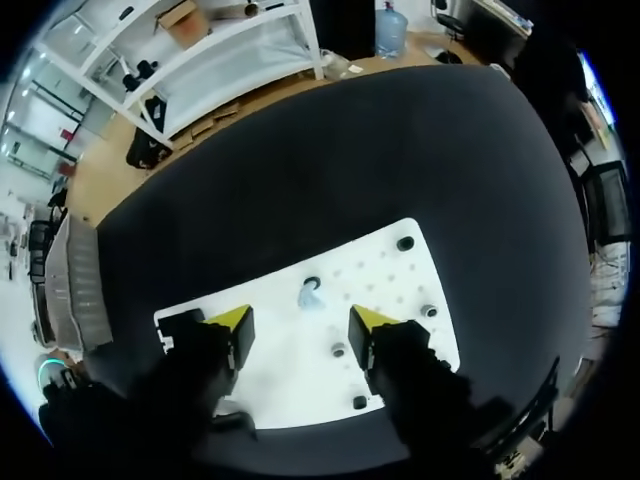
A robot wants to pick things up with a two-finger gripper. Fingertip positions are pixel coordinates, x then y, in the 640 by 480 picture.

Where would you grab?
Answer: [[302, 266], [318, 304]]

